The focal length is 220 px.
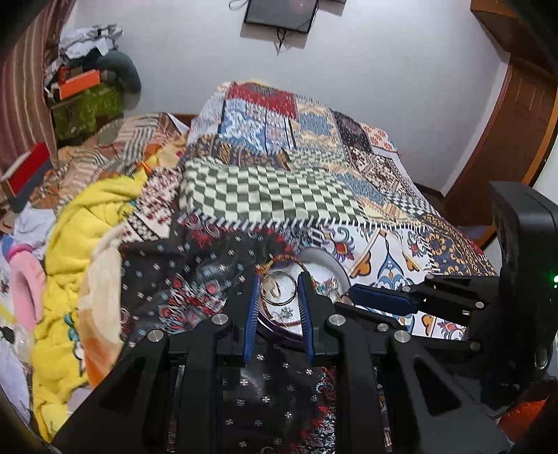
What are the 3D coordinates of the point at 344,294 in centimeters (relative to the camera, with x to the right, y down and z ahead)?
(6.0, 6.4, 18.7)

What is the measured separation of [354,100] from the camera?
1.290 metres

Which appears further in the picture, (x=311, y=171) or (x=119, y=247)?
(x=311, y=171)

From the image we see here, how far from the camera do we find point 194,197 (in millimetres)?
235

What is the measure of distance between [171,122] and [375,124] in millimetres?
1427

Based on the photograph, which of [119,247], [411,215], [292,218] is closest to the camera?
[119,247]

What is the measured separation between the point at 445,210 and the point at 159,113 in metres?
2.525

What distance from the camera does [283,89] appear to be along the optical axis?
1240 millimetres

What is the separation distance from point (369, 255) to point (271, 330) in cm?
15.5

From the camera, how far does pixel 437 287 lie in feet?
0.408

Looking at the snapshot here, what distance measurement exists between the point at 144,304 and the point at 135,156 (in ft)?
2.311

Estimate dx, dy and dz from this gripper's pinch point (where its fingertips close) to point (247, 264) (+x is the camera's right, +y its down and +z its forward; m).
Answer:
(-0.033, 0.006, 0.088)

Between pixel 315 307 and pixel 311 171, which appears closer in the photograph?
pixel 315 307

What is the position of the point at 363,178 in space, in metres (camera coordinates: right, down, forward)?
(0.187, -0.104, 0.449)

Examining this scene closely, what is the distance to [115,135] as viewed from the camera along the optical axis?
66.5 cm

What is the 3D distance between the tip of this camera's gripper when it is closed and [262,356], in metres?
0.080

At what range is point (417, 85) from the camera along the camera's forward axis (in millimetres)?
1137

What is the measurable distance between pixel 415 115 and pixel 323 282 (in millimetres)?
1830

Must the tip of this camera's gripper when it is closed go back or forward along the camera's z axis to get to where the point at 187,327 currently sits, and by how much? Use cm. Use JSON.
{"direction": "forward", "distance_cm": 2.3}

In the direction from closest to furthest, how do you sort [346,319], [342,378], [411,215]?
[342,378]
[346,319]
[411,215]

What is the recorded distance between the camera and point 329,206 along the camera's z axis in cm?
28.1

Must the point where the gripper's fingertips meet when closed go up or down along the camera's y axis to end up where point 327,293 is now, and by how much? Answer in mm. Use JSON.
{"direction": "down", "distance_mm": 29}

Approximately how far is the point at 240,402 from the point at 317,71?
1564mm

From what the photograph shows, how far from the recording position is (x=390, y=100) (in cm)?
126.5

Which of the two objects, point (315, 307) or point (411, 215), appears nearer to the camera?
point (315, 307)

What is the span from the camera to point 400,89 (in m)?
1.189

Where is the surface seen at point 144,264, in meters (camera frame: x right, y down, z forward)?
(-0.142, 0.042, 0.189)
